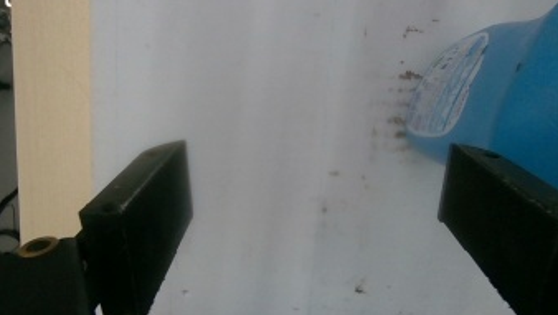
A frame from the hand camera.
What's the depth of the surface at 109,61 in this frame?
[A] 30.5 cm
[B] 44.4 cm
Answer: [A] 30.5 cm
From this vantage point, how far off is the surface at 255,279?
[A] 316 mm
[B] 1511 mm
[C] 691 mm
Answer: [A] 316 mm
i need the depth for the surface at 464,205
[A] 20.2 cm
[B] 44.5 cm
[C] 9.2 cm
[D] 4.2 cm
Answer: [C] 9.2 cm
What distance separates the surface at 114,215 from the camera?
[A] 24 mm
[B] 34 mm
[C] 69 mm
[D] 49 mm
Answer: [C] 69 mm
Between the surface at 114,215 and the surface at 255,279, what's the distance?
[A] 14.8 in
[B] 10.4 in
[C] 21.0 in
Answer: [B] 10.4 in
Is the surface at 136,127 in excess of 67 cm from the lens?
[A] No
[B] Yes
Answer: [A] No
